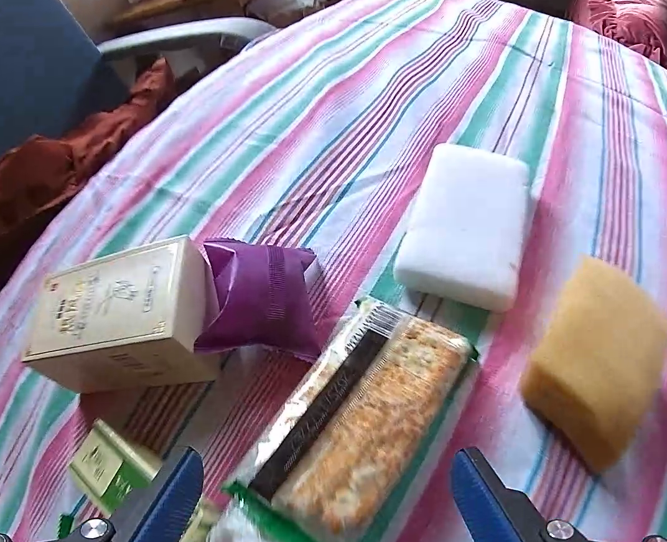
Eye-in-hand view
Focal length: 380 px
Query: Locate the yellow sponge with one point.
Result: column 596, row 371
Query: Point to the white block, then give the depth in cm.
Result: column 465, row 234, 17.5 centimeters
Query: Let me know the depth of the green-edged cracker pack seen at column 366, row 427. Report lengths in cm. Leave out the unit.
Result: 12.2
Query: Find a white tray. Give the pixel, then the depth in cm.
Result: not in this picture
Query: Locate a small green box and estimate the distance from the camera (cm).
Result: column 111, row 468, 12.3 centimeters
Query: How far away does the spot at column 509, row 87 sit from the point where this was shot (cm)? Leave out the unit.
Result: 28.4
